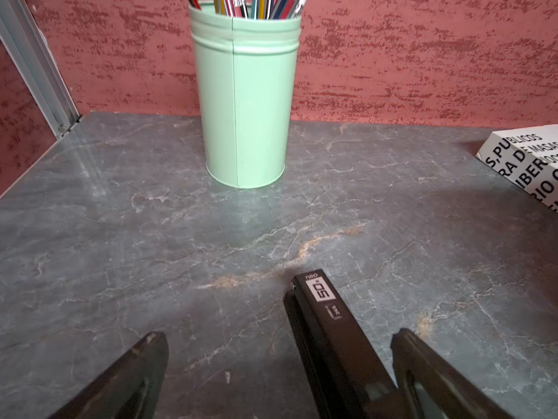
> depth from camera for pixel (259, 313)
Close to 0.183 m.
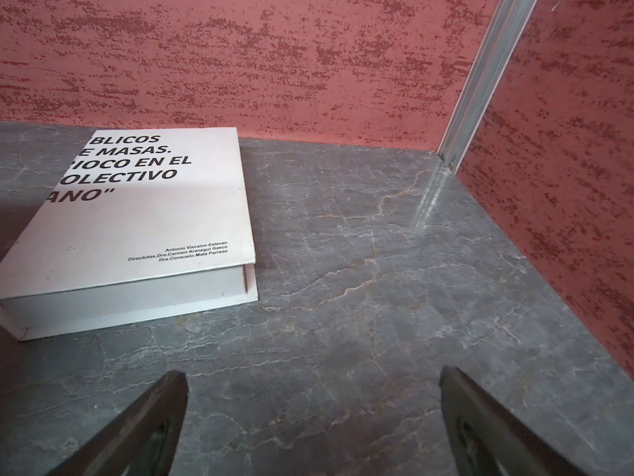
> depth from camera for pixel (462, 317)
Close to 0.229 m.
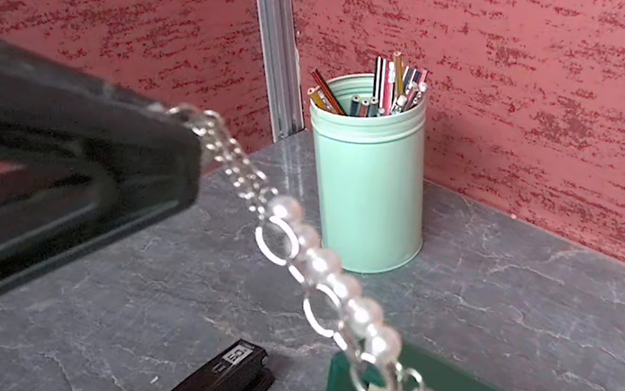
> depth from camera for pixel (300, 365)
Close to 0.461 m.
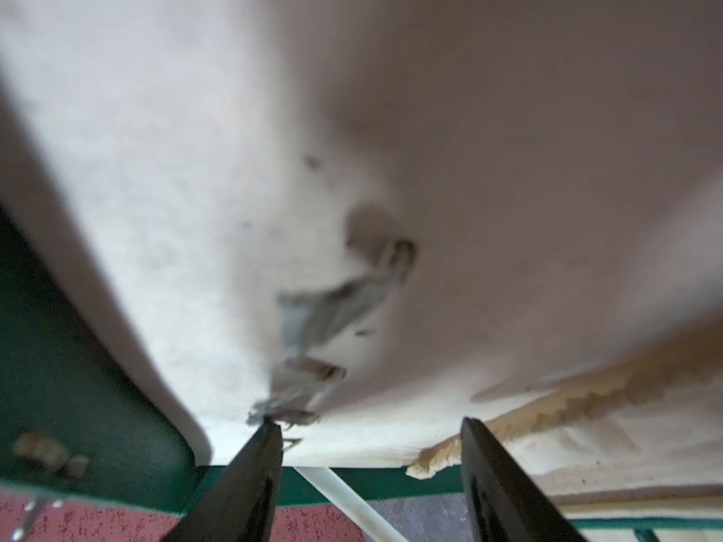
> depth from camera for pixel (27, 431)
Close to 0.046 m.
